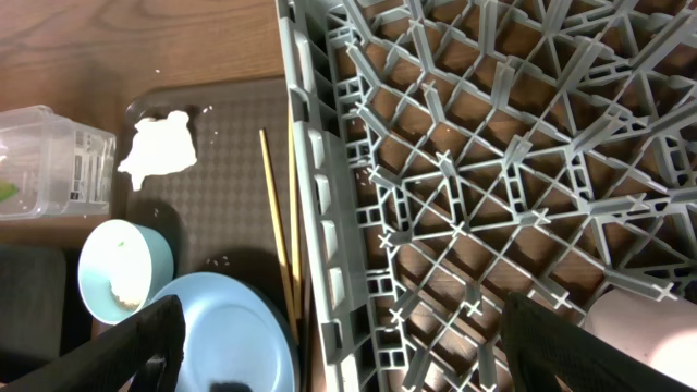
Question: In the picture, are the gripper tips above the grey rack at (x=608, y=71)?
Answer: No.

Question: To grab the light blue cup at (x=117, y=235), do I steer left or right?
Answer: Left, as far as I can tell.

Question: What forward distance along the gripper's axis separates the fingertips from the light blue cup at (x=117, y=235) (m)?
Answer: 0.295 meters in the pointing direction.

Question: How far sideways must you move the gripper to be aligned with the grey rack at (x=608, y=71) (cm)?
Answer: 21.4 centimeters right, more or less.

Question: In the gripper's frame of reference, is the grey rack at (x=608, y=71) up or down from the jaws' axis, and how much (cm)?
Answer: Move the gripper 4.4 centimeters up.

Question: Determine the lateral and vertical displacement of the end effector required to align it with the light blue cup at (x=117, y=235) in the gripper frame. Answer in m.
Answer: Go 0.281 meters left and 0.153 meters down.

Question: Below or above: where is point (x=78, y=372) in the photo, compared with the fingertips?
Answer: In the photo, point (x=78, y=372) is below the fingertips.

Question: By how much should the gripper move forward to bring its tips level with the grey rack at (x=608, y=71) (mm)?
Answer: Close to 232 millimeters.

